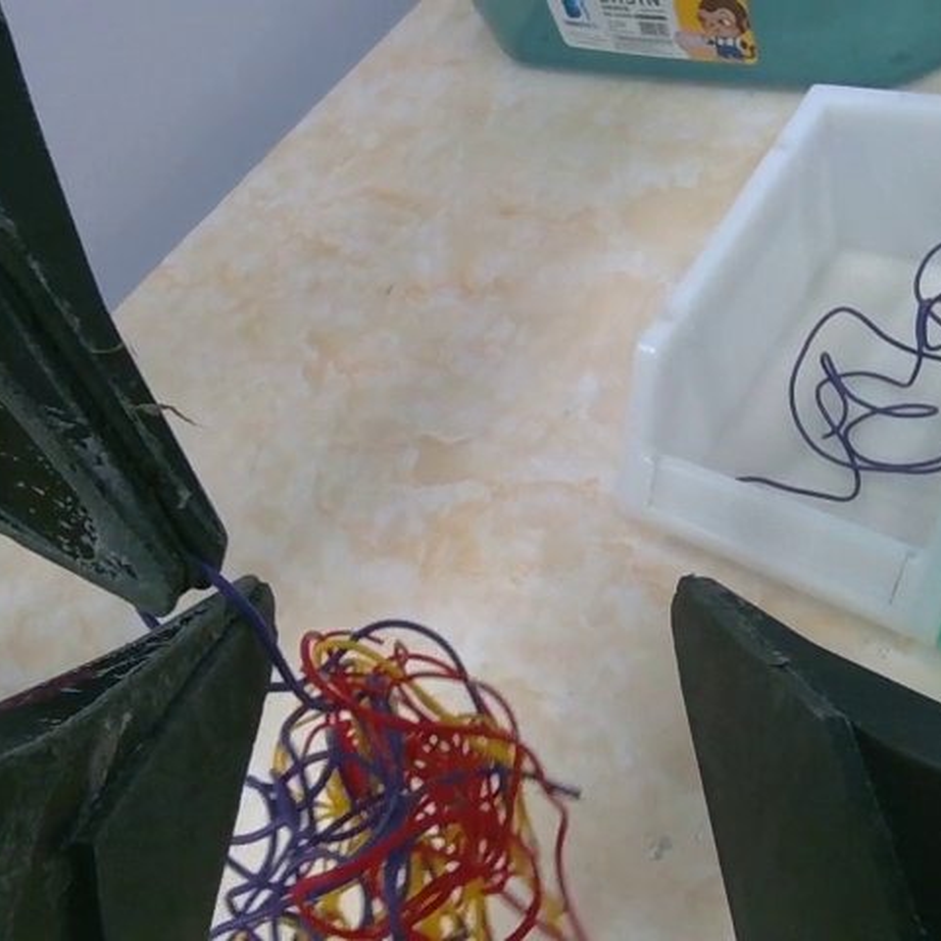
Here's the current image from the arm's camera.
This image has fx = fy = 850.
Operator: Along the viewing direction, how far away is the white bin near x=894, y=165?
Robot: 33.0 cm
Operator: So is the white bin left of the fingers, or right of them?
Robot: right
